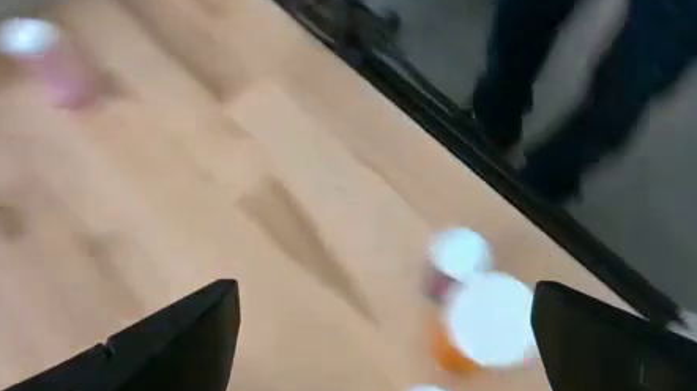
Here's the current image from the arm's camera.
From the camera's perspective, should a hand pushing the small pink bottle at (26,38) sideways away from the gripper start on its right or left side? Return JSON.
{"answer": "right"}
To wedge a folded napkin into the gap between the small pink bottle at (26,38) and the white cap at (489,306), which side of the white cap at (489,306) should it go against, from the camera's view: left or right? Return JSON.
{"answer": "left"}
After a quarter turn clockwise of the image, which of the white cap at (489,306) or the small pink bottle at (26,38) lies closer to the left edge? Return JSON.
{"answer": "the white cap"}
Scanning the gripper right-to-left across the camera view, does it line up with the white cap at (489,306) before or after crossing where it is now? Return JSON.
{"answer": "before"}
